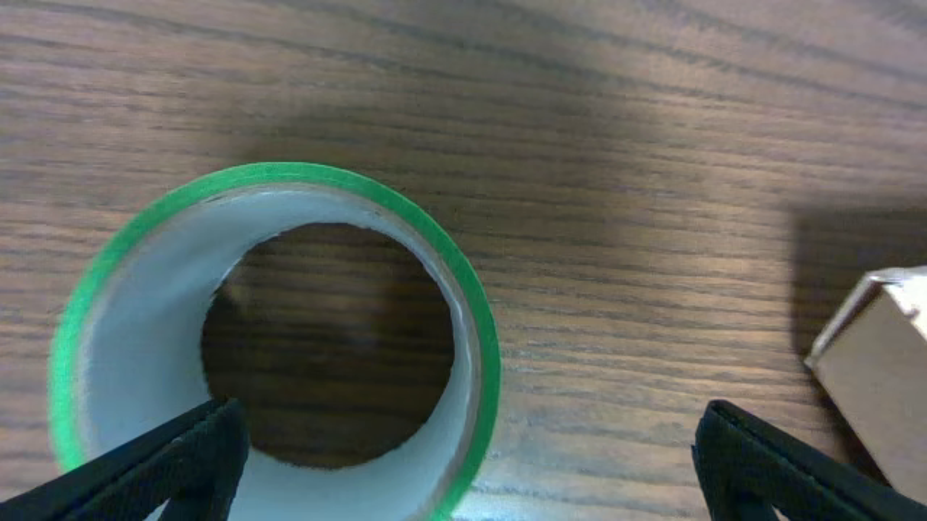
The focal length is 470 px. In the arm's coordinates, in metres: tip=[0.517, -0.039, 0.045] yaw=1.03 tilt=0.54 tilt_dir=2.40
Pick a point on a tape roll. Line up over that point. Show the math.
Tape roll: at (126, 381)
Going straight down, the gripper lands at: (457, 417)
Error right in the image ≈ -0.072 m
Error up in the image ≈ 0.008 m
Image right, in the arm's axes = (cos(yaw), sin(yaw)) = (cos(1.03), sin(1.03)) = (0.515, 0.857)
Image up, in the arm's axes = (-sin(yaw), cos(yaw)) = (-0.857, 0.515)
Move = error right × image right + error up × image up = -0.072 × (0.515, 0.857) + 0.008 × (-0.857, 0.515) = (-0.044, -0.058) m
Target = tip + move = (0.517, -0.039) + (-0.044, -0.058) = (0.473, -0.097) m
Length of the move = √((-0.044)² + (-0.058)²) = 0.073 m
Lined up already (within 0.02 m)? 0.073 ≥ 0.02, so no
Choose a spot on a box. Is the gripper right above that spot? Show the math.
Box: at (866, 359)
Going straight down, the gripper lands at: (457, 417)
Error right in the image ≈ 0.124 m
Error up in the image ≈ 0.009 m
Image right, in the arm's axes = (cos(yaw), sin(yaw)) = (cos(1.03), sin(1.03)) = (0.515, 0.857)
Image up, in the arm's axes = (-sin(yaw), cos(yaw)) = (-0.857, 0.515)
Move = error right × image right + error up × image up = 0.124 × (0.515, 0.857) + 0.009 × (-0.857, 0.515) = (0.056, 0.111) m
Target = tip + move = (0.517, -0.039) + (0.056, 0.111) = (0.573, 0.072) m
Length of the move = √(0.056² + 0.111²) = 0.124 m
Lined up (within 0.02 m)? 0.124 ≥ 0.02, so no
